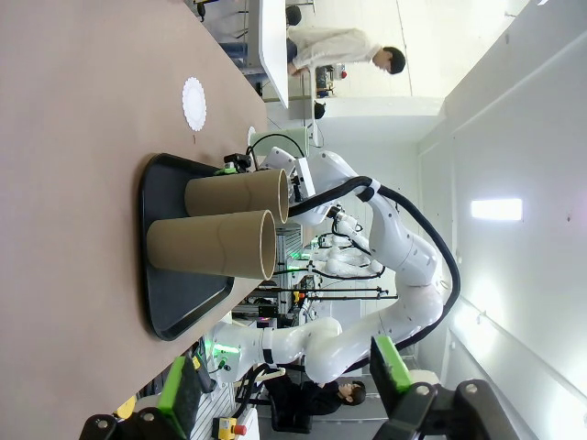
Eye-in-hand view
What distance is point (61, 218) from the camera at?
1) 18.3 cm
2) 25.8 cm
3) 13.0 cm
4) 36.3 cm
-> 2
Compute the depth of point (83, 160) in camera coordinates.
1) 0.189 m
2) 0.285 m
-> 2
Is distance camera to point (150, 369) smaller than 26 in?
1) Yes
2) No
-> 1
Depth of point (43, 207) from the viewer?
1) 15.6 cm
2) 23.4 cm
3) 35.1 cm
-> 2
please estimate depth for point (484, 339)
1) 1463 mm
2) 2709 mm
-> 2
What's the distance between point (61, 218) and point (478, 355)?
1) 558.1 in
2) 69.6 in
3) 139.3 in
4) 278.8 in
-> 3
